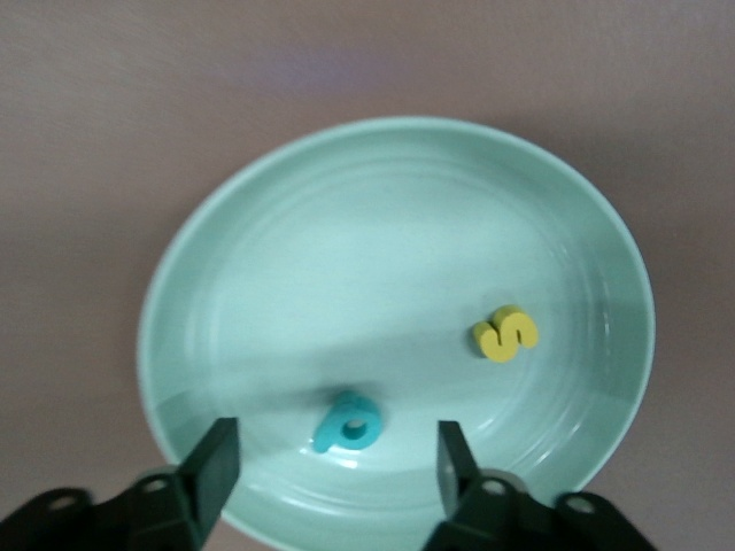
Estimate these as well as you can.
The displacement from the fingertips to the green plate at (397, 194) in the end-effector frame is 2.1 centimetres right, 9.0 centimetres up and 1.6 centimetres forward.
